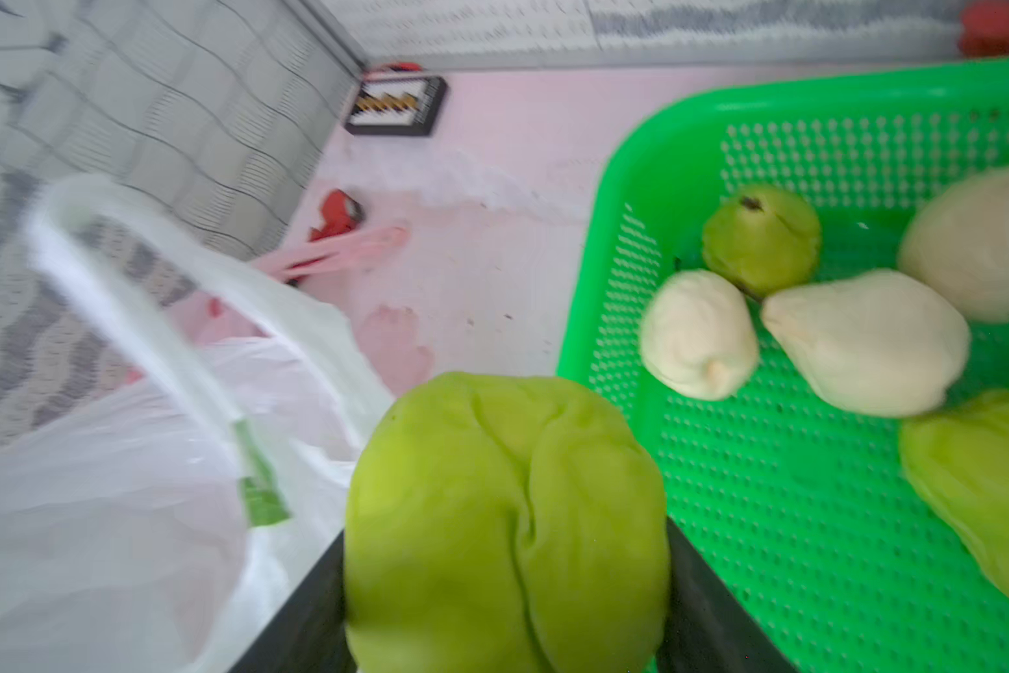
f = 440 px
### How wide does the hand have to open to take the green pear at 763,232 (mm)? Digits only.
66

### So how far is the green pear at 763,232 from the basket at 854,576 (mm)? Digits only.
184

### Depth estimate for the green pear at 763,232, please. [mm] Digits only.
243

